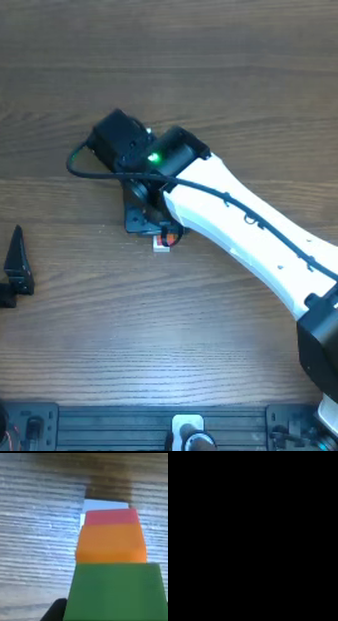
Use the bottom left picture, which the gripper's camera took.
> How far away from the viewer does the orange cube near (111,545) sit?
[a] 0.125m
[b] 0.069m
[a] 0.125m
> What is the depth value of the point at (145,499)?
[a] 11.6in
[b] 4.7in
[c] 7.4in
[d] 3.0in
[c] 7.4in
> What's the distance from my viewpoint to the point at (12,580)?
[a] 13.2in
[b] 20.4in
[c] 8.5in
[c] 8.5in
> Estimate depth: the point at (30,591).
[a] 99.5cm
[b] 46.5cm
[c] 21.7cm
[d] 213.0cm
[c] 21.7cm
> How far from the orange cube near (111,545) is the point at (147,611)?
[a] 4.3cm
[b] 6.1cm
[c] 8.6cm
[a] 4.3cm
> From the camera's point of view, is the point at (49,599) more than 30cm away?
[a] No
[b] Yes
[a] No
